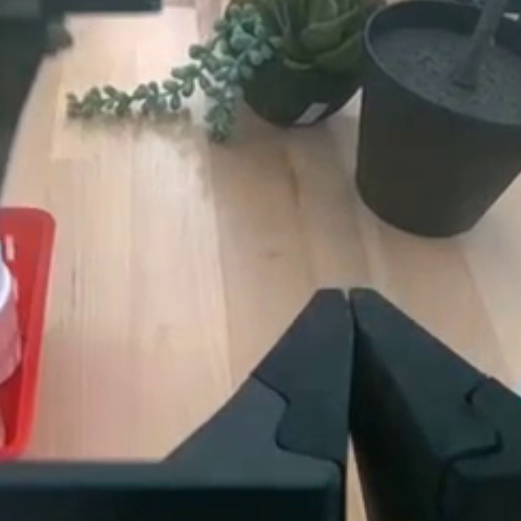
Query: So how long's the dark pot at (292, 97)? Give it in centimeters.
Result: Best guess, 6.4 centimeters.
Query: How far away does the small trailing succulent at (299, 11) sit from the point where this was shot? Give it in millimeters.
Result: The depth is 402 millimeters.
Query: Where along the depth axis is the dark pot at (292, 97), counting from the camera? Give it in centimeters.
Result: Around 43.2 centimeters.
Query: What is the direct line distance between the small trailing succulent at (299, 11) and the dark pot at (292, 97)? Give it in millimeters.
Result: Close to 54 millimeters.
